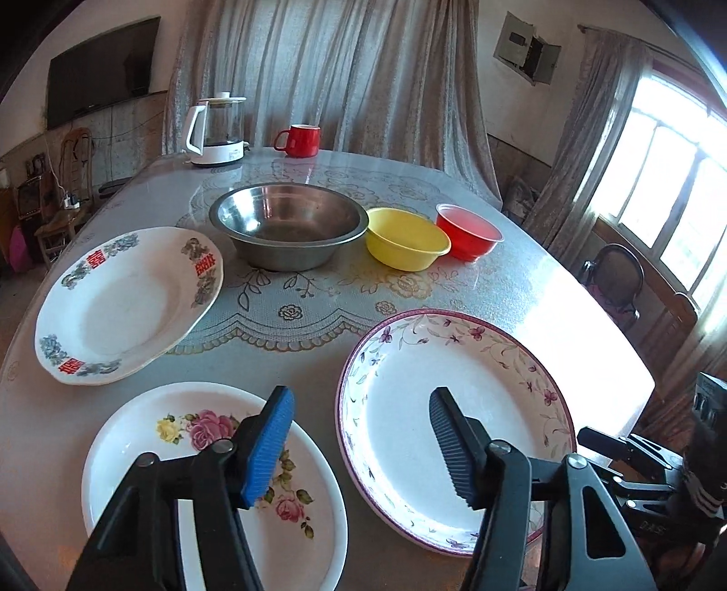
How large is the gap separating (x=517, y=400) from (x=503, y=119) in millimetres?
2745

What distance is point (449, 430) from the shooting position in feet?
0.29

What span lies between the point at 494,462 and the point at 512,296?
0.35 m

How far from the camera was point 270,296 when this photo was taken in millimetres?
252

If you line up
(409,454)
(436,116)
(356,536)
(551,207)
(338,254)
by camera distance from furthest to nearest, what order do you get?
(551,207) > (436,116) > (338,254) > (409,454) > (356,536)

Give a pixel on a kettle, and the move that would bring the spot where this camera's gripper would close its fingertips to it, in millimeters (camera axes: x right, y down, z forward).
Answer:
[216,129], offset (-322, -451, 323)

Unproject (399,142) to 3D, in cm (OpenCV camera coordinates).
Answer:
(25.6, -118.3, 161.0)

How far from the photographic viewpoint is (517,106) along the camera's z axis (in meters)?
1.74

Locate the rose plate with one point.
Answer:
[125, 448]

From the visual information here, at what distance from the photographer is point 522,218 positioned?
2.23m

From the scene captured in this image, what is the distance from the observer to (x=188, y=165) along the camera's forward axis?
502mm

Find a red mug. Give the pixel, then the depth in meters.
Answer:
(299, 139), 0.604 meters

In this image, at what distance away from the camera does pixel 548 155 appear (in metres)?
1.99

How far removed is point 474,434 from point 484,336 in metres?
0.19

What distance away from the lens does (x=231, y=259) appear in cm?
27.9

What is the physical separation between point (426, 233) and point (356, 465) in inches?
12.32

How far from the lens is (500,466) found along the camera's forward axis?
2.54 inches

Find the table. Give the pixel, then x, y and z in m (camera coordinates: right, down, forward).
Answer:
(567, 318), at (0.338, 0.001, 0.367)

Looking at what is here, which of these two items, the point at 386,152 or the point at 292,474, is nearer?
the point at 292,474

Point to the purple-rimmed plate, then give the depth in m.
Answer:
(477, 387), 0.222 m

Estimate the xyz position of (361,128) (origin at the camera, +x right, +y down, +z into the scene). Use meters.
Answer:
(0.004, -1.281, 1.586)

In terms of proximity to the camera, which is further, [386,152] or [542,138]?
[542,138]
